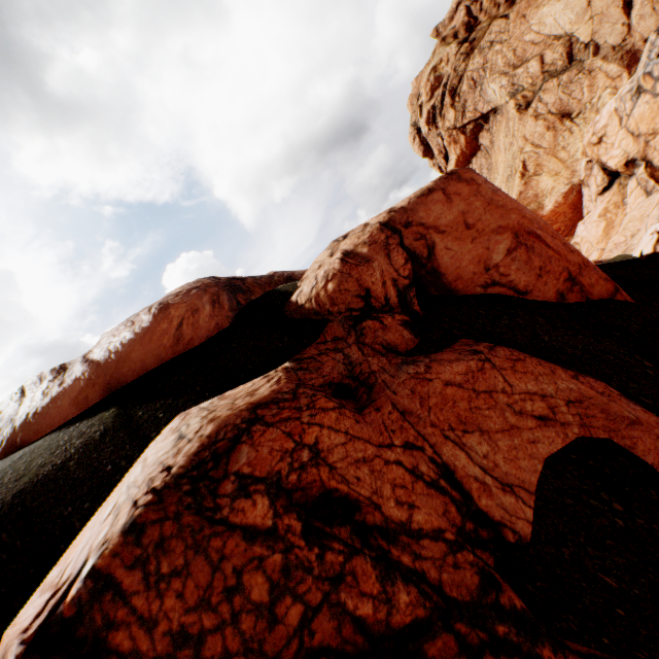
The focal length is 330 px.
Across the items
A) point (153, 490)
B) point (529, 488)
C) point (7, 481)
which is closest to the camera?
point (153, 490)

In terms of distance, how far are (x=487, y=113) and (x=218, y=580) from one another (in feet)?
128

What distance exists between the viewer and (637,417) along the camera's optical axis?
464 cm

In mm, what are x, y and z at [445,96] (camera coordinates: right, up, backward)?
(11722, 23601, -33344)

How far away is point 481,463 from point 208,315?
5803mm

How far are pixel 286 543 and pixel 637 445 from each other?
482cm

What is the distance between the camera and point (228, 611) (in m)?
2.47

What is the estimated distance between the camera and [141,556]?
8.67 feet

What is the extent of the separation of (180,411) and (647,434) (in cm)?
669

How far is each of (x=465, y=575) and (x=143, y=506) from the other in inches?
118

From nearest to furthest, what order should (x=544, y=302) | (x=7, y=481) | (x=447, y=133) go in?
(x=7, y=481), (x=544, y=302), (x=447, y=133)

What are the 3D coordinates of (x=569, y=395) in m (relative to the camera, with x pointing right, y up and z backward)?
(3.53, -0.97, -4.84)

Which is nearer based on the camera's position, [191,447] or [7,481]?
[191,447]

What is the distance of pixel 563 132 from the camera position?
2497 cm

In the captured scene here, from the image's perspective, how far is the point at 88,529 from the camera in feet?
11.2

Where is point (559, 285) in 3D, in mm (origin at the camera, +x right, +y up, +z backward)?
(4892, 930, -7004)

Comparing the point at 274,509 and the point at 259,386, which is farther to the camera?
the point at 259,386

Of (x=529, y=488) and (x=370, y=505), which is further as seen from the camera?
(x=529, y=488)

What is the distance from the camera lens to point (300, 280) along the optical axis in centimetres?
871

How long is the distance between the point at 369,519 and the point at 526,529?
78.4 inches

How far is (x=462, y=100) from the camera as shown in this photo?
32.0m

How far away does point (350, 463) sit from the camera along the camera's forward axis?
11.6ft

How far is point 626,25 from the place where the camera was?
2258 centimetres
